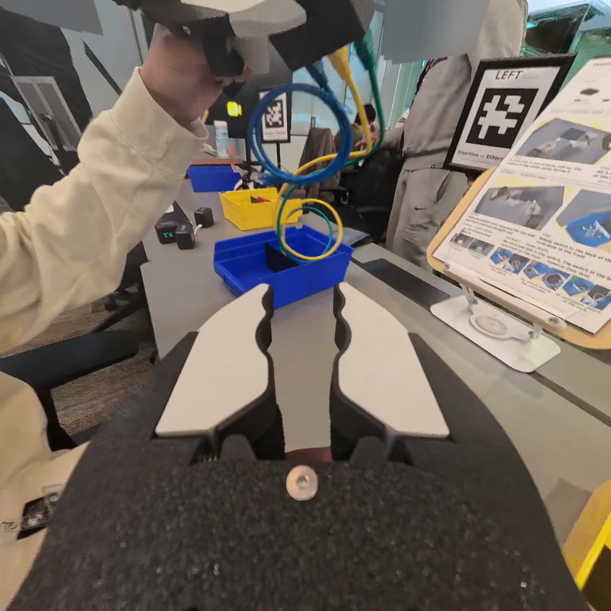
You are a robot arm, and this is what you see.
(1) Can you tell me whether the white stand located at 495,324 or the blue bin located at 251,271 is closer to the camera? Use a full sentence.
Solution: The white stand located at 495,324 and the blue bin located at 251,271 differ in depth, and the closer of them is the white stand.
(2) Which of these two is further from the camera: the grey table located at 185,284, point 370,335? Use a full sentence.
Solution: In this photo, of the grey table located at 185,284 and point 370,335, the more distant one is the grey table located at 185,284.
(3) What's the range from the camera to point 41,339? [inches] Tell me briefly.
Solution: Point 41,339 is at a depth of 55 in.
